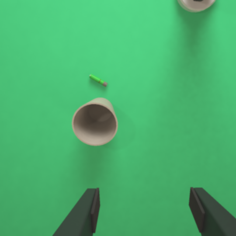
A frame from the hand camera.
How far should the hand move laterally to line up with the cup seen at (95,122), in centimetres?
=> 9.1 centimetres left.
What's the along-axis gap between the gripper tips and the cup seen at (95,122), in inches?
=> Around 14.3 inches.
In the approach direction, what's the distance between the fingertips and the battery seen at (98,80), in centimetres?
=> Around 37.0 centimetres.
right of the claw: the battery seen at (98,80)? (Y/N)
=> N.
